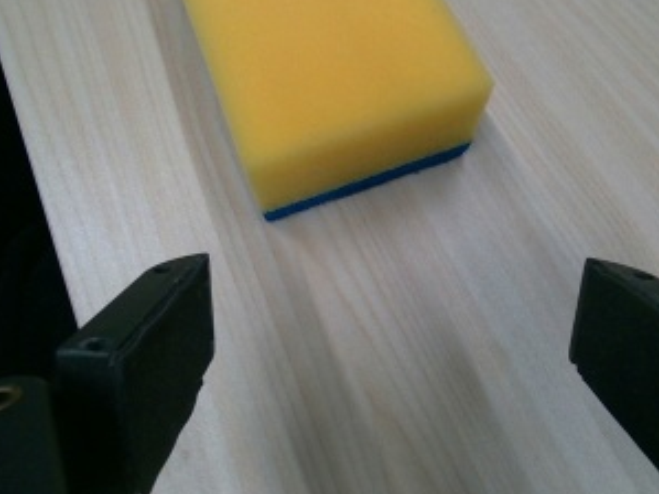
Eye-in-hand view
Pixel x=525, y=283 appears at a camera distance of 143 millimetres.
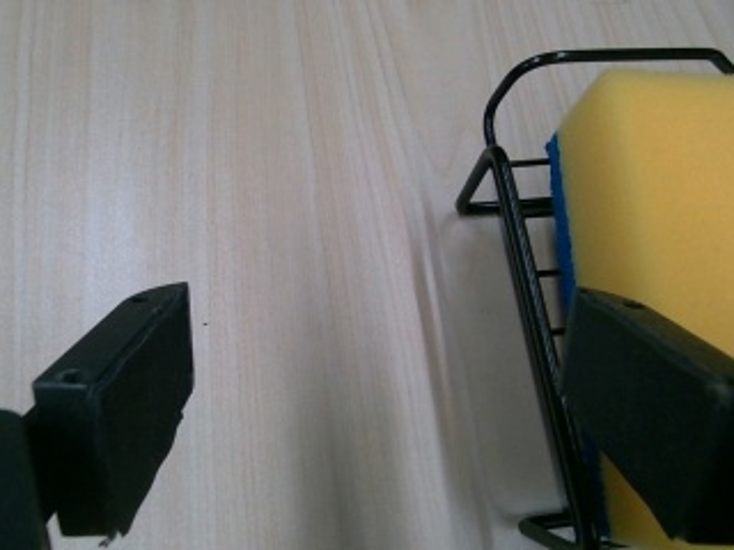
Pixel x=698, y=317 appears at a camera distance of 112 millimetres.
